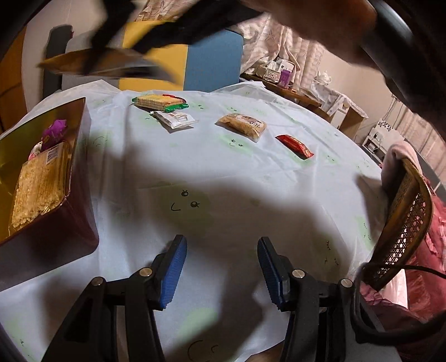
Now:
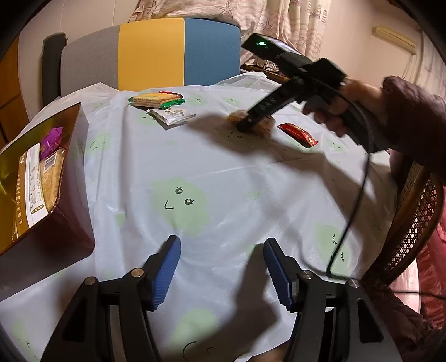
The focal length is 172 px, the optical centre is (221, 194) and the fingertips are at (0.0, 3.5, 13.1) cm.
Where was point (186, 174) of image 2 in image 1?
[190, 178]
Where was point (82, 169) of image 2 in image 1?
[85, 164]
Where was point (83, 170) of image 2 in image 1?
[86, 165]
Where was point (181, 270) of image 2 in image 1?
[187, 270]
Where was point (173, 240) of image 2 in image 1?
[179, 239]
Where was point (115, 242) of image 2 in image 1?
[119, 240]
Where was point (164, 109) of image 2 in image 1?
[168, 112]
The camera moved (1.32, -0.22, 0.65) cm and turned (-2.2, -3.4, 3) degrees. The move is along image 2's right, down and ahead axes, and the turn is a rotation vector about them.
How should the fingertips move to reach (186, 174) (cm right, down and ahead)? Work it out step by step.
Match in image 1: (190, 178)
Lens distortion: small
Without the rotation = (190, 178) rotated by (2.2, 3.4, -3) degrees = (199, 173)
Parallax in x = 199 − 186 = 13 px
Pixels from centre = 199 − 221 = -22 px
Depth = (focal length × move right − pixels from centre × move ahead) / parallax = (172 × 1.32 − (-22) × 0.65) / 13 = (227.04 − (-14.3)) / 13 = 241.34 / 13 = 18.6 cm
Right of the camera = (x − centre x) × depth / focal length = (186 − 221) × 18.6 / 172 = -3.8 cm
Down from the camera = (y − centre y) × depth / focal length = (174 − 194) × 18.6 / 172 = -2.2 cm
Offset = (right, down, depth) − fingertips = (-3.8, -2.2, 18.6) − (0.0, 3.5, 13.1) = (-3.8, -5.7, 5.5) cm
Between the fingers? no
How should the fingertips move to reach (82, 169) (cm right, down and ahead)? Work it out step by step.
Match in image 1: (85, 164)
Lens distortion: too large to triangulate
Depth ≈ 14.9 cm
Right of the camera ≈ -15.9 cm
Down from the camera ≈ -2.9 cm
Offset = (right, down, depth) − fingertips = (-15.9, -2.9, 14.9) − (0.0, 3.5, 13.1) = (-15.9, -6.4, 1.8) cm
Between the fingers? no
